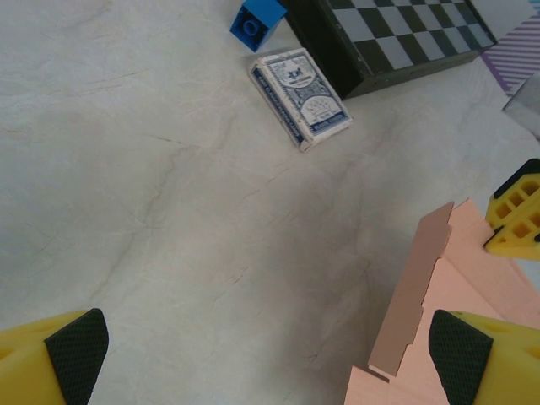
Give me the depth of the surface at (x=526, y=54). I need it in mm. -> 577 mm
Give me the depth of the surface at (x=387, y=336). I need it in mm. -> 190 mm
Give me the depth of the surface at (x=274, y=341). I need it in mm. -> 230 mm
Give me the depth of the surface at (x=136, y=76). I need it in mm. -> 252 mm
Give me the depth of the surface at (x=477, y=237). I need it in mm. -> 243 mm
